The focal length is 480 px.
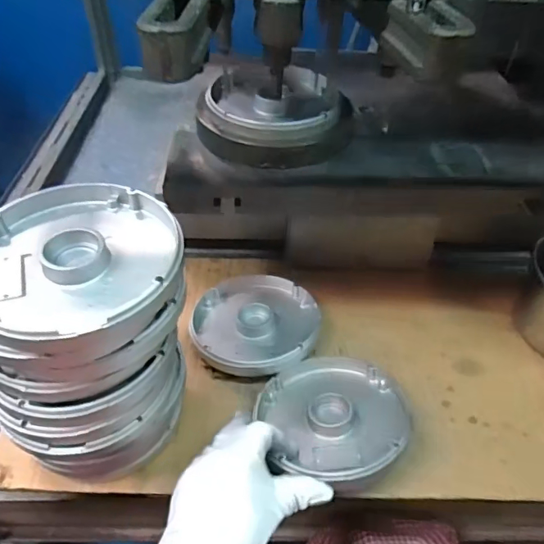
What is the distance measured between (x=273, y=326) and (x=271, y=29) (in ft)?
1.03

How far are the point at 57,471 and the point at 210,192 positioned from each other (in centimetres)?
28.2

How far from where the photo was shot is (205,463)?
377mm

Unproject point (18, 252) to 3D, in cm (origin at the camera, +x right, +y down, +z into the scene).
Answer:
(-17.4, -1.3, 33.2)

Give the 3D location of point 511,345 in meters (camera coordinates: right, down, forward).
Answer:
(0.277, 0.085, 0.558)

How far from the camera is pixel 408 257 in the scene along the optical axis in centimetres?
60.1

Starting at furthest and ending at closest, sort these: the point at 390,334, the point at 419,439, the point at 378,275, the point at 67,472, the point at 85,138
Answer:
the point at 85,138
the point at 378,275
the point at 390,334
the point at 419,439
the point at 67,472

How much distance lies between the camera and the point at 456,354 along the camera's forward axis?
0.54 meters

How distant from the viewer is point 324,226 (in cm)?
55.7

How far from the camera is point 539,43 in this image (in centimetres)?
109.2

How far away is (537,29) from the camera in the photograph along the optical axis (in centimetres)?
108.5

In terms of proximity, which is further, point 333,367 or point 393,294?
point 393,294

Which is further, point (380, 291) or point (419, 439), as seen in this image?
point (380, 291)

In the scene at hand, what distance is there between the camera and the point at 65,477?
416 millimetres

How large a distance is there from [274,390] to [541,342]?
12.52 inches

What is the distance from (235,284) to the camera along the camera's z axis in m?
0.59

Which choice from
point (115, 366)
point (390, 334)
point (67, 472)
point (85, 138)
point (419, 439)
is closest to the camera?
point (115, 366)

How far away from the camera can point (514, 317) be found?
0.58 meters

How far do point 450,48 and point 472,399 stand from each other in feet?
1.20

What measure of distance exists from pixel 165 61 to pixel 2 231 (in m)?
0.18

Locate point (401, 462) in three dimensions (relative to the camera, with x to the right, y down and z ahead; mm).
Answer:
(120, 177, 449)

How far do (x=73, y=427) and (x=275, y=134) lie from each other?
323 mm

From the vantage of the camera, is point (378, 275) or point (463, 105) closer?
point (463, 105)
